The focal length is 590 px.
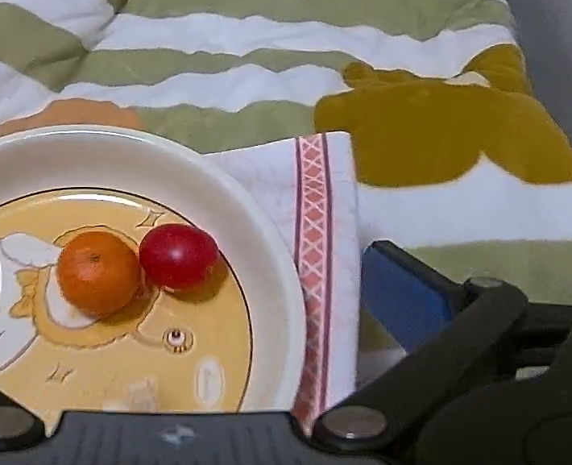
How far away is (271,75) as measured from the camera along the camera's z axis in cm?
54.1

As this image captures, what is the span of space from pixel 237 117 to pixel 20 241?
0.883ft

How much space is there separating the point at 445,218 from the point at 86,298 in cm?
26.7

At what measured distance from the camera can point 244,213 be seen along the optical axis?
259mm

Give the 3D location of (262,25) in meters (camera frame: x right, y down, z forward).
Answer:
(-0.024, -0.231, 0.648)

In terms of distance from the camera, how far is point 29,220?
10.89 inches

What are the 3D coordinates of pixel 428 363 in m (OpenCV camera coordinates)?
(0.019, 0.018, 0.078)

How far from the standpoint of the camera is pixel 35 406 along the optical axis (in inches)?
9.14

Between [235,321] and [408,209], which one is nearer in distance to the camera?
[235,321]

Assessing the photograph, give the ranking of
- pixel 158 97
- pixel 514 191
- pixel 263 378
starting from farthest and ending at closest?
pixel 158 97 > pixel 514 191 > pixel 263 378

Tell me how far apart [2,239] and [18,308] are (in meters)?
0.039

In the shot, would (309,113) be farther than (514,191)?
Yes

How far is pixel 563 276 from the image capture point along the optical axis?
408 mm

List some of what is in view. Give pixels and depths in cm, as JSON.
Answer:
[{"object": "small orange mandarin", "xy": [97, 271], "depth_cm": 23.9}, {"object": "red cherry tomato", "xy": [177, 255], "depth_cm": 25.1}, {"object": "round cream plate", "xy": [273, 255], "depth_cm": 24.9}]

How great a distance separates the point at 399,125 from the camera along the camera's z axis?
1.522 ft

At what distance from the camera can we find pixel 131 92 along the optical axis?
56.6 cm

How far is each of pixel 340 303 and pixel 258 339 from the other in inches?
1.67

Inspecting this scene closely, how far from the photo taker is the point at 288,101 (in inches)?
20.12
